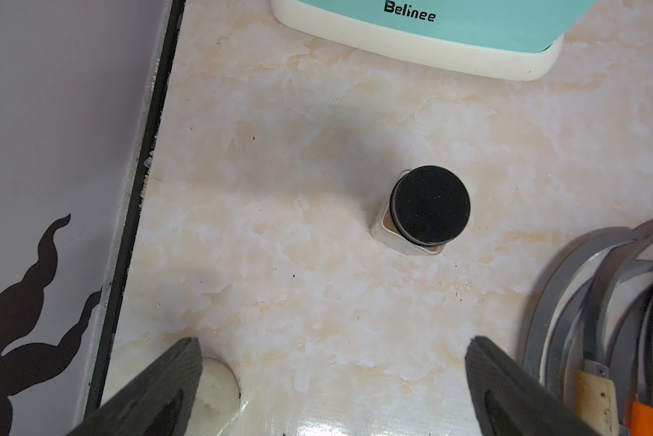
Work out how far the round black cap is from the camera's viewpoint. Report lengths in centimetres. Reply in plain English.
From where the picture was taken, the round black cap is about 15.7 cm away.

how wide would u say the round black cap is
Report lengths in centimetres. Reply in plain English.
The round black cap measures 4.4 cm across.

distance camera the mint-green toaster
Report lengths in centimetres. Reply in plain English.
The mint-green toaster lies at roughly 21.8 cm from the camera.

